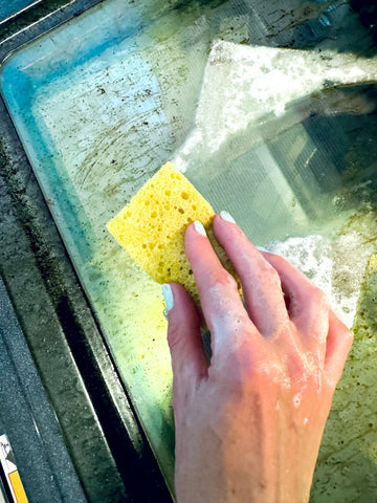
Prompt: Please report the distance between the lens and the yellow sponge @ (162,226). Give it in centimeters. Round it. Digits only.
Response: 35

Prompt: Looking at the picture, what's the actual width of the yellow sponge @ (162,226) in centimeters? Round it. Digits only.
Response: 7

